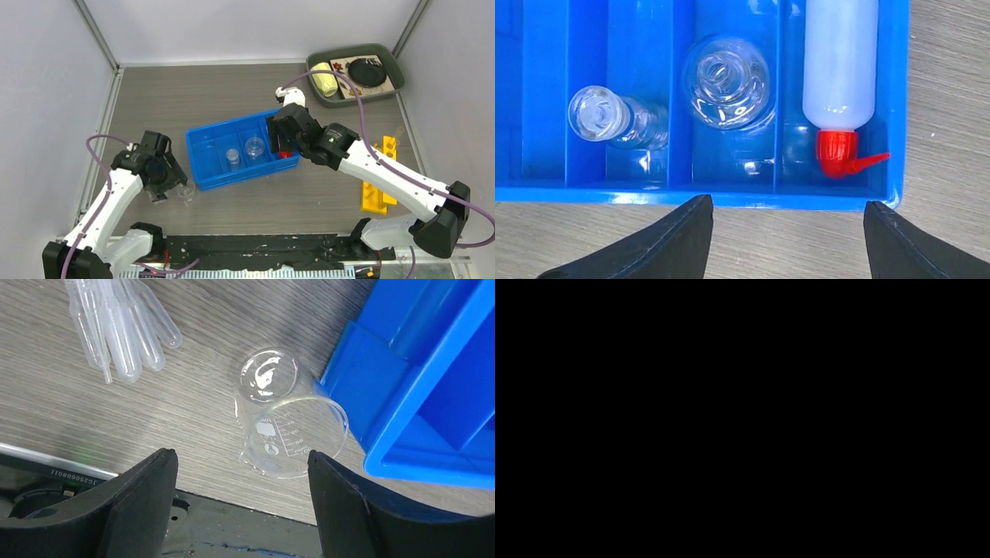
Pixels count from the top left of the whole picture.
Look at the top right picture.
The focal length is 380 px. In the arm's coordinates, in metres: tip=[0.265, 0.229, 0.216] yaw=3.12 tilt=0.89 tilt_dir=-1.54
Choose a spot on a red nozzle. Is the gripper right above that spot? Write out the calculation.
Red nozzle: at (838, 151)
Spot straight below the gripper: (799, 191)
Error right in the image: about 0.029 m
Error up in the image: about 0.031 m
Image right, in the arm's axes = (cos(yaw), sin(yaw)) = (cos(3.12), sin(3.12)) = (-1.000, 0.022)
Image up, in the arm's axes = (-sin(yaw), cos(yaw)) = (-0.022, -1.000)
Move = error right * image right + error up * image up = 0.029 * (-1.000, 0.022) + 0.031 * (-0.022, -1.000) = (-0.030, -0.030) m
New position = tip + move = (0.265, 0.229) + (-0.030, -0.030) = (0.235, 0.199) m
Distance to move = sqrt((-0.030)^2 + (-0.030)^2) = 0.042 m
Lined up (within 0.02 m)? 0.042 >= 0.02, so no
